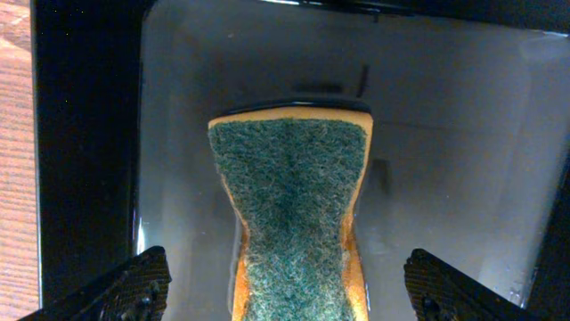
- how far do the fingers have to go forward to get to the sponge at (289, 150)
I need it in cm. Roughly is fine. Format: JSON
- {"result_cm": 2}
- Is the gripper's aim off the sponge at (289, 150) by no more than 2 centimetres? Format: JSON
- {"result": false}
